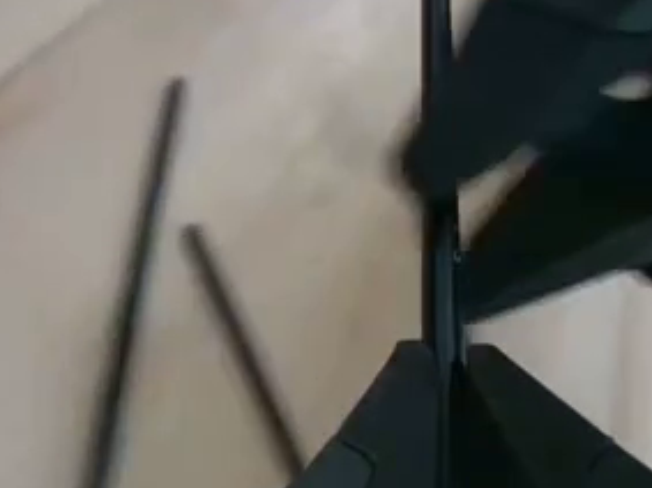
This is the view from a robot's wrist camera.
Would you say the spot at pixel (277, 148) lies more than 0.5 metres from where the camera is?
no

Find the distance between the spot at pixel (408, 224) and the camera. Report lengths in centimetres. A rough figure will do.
24 centimetres

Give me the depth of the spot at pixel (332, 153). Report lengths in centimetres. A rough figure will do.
24 centimetres

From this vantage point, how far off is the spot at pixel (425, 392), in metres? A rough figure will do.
0.09 metres

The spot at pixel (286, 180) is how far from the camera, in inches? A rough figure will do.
9 inches

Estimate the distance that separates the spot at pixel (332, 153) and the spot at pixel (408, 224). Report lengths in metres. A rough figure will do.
0.03 metres

